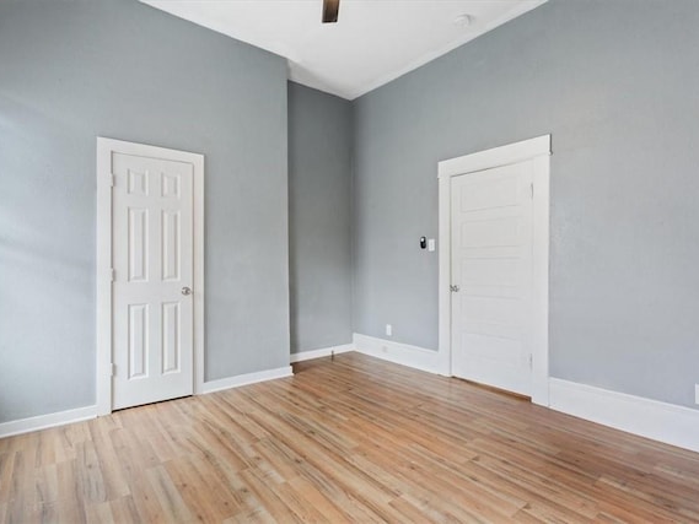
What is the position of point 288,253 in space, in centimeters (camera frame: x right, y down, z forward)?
(-71, -10, 438)

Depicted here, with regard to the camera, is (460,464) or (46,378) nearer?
(460,464)

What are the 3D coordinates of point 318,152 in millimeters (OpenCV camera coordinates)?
(-410, -1443, 5068)

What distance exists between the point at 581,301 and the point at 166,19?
4.33 metres

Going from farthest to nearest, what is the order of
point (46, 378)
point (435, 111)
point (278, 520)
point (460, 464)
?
point (435, 111) > point (46, 378) > point (460, 464) > point (278, 520)

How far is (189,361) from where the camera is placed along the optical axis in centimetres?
355

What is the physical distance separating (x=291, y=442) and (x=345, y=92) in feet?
14.4

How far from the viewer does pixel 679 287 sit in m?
2.67

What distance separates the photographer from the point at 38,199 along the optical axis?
9.31 feet

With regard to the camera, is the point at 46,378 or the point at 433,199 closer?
the point at 46,378

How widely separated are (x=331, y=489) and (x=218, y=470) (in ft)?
2.32

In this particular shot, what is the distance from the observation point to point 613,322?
9.77 feet

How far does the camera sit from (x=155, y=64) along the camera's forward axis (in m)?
3.38

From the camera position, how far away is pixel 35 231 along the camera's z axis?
111 inches

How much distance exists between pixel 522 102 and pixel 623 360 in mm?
2290

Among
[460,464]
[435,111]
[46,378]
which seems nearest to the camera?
[460,464]

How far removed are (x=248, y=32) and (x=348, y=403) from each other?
3.68m

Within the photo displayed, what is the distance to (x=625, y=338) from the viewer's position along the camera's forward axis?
2.91 meters

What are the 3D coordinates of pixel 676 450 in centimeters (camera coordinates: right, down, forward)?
(213, 123, 258)

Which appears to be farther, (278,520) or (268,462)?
(268,462)

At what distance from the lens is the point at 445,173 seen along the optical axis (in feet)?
13.7

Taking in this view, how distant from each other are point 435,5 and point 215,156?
7.95 ft

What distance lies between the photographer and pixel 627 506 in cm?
201
